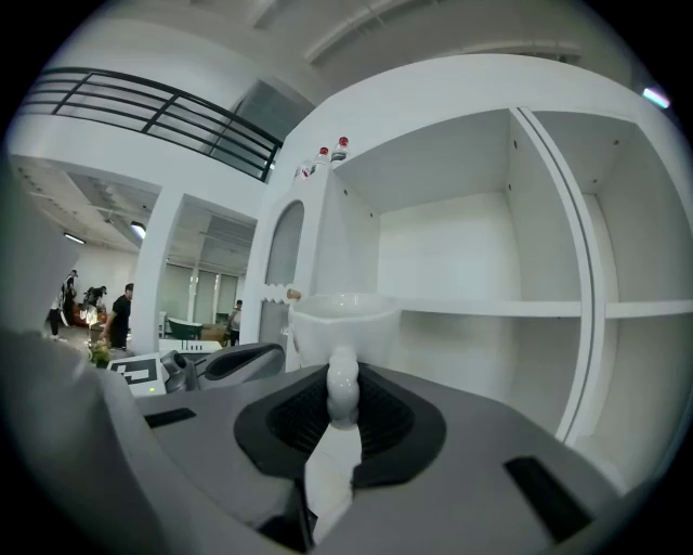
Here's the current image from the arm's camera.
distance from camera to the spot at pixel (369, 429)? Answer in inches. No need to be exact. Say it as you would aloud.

three inches

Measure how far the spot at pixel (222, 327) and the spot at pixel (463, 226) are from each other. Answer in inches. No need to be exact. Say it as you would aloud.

two hundred seventy inches

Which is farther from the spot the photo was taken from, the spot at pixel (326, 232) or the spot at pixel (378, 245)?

the spot at pixel (378, 245)

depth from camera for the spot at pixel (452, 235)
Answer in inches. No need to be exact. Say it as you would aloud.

fifteen inches

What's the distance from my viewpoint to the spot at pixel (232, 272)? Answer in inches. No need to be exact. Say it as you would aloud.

two hundred twelve inches

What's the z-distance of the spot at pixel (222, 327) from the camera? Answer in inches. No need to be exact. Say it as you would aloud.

one hundred ninety-four inches

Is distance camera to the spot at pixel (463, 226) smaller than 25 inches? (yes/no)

yes

